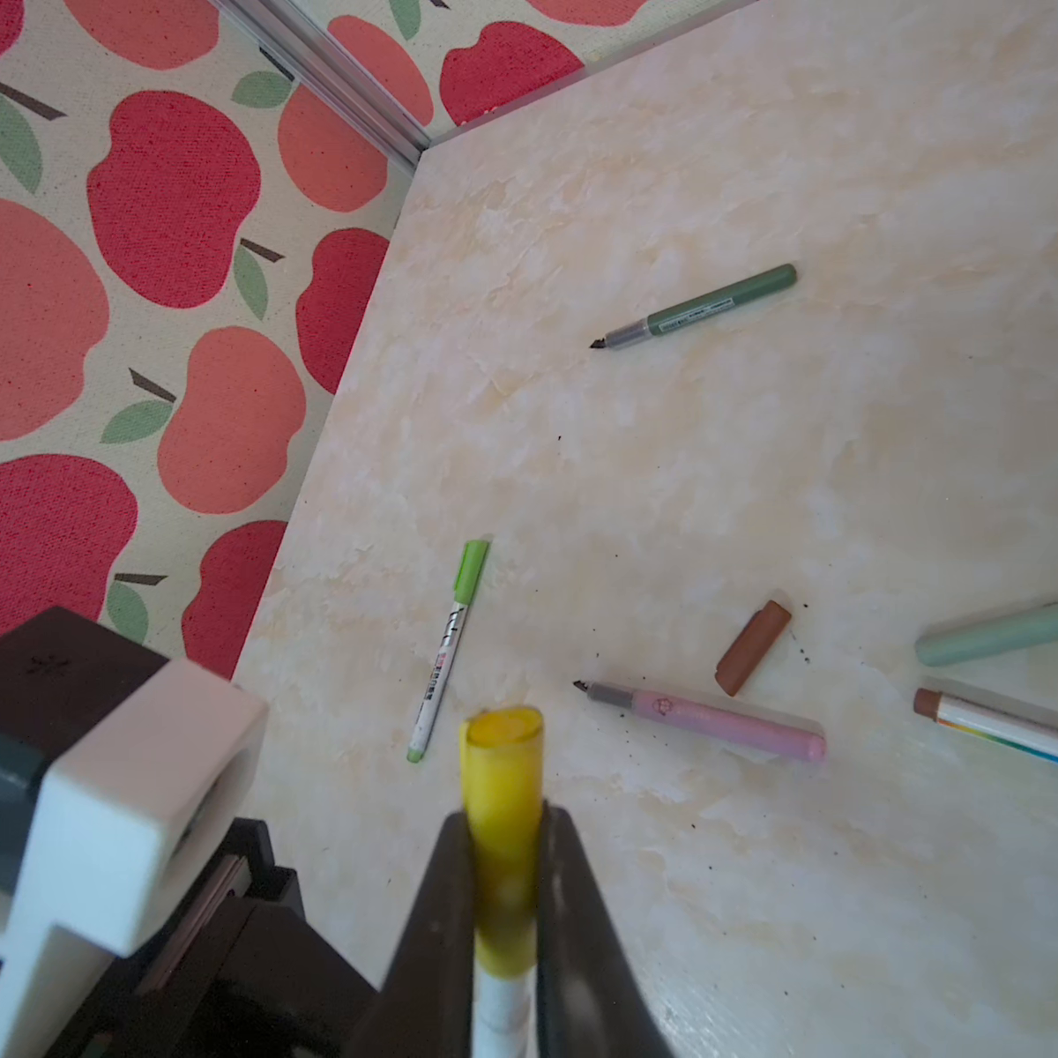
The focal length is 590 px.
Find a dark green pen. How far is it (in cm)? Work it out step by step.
Location: (773, 280)
Edges: (594, 348), (796, 272)
Size in pixels = √((796 - 594)² + (348 - 272)²) = 216 px
Real size ≈ 11.9 cm
Distance from the camera = focal length · real size / size in pixels = 590 · 11.9 / 216 = 32.5 cm
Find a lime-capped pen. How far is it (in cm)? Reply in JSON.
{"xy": [473, 556], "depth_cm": 39.7}
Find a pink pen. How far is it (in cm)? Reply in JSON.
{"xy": [786, 740], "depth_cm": 23.9}
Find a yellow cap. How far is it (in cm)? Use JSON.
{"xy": [497, 736], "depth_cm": 8.8}
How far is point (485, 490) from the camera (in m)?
0.421
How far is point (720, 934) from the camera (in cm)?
24.1
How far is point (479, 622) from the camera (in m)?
0.387
